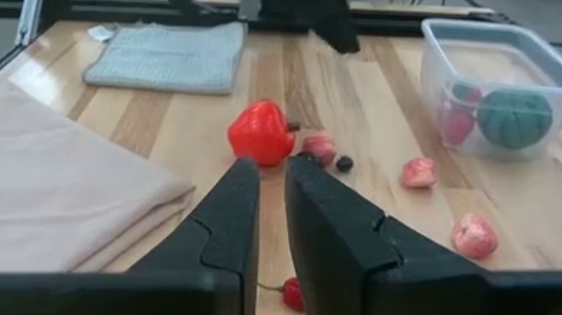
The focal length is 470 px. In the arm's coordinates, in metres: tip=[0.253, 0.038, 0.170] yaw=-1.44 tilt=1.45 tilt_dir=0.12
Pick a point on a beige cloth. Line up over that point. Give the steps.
Beige cloth: pixel (19, 196)
Going straight down, the gripper lands: below the image
Gap right in the image ≈ -0.163 m
Gap up in the image ≈ 0.201 m
Image right, in the arm's axes = (cos(yaw), sin(yaw)) = (cos(-1.44), sin(-1.44)) = (0.130, -0.991)
Image up, in the arm's axes = (-sin(yaw), cos(yaw)) = (0.991, 0.130)
Move = gap right × image right + gap up × image up = -0.163 × (0.130, -0.991) + 0.201 × (0.991, 0.130) = (0.178, 0.188) m
New position = tip + move = (0.253, 0.038) + (0.178, 0.188) = (0.431, 0.226) m
Distance to move = √(0.178² + 0.188²) = 0.259 m
Lined up to begin with (within 0.02 m)? 0.259 ≥ 0.02, so no
